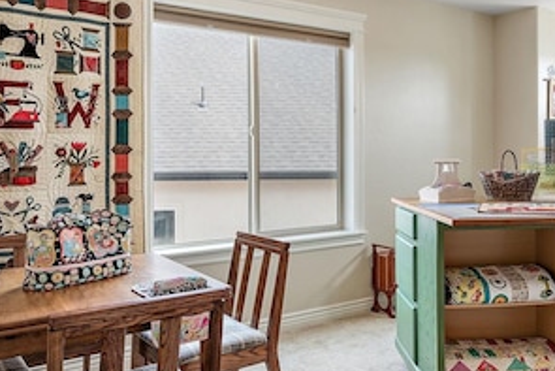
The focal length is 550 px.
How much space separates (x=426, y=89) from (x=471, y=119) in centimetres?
63

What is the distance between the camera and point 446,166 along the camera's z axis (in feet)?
9.46

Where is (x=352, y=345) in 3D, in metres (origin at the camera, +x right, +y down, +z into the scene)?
(0.49, 1.00, 3.48)

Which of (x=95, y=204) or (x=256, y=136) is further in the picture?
(x=256, y=136)

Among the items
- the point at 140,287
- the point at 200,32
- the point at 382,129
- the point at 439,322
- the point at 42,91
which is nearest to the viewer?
the point at 140,287

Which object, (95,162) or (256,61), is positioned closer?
(95,162)

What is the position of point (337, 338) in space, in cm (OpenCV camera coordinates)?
(41, 99, 364)

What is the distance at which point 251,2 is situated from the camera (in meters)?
3.61

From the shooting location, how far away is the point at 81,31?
3.04m

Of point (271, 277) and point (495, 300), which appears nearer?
point (495, 300)

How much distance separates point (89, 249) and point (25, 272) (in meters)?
0.24

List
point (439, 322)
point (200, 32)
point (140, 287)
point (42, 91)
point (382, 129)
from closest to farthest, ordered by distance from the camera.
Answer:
point (140, 287)
point (439, 322)
point (42, 91)
point (200, 32)
point (382, 129)

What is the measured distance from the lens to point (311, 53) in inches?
158

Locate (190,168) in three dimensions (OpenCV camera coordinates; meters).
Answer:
(-0.53, -0.12, 3.59)

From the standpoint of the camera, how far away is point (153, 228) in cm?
339

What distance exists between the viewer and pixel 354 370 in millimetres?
3103

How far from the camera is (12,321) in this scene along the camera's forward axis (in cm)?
168

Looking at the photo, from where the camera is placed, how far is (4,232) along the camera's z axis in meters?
2.89

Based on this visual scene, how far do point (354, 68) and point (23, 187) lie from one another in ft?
7.72

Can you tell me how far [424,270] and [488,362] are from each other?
0.51 m

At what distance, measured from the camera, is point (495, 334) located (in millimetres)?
2790

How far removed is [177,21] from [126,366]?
6.79 ft

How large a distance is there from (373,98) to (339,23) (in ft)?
2.08
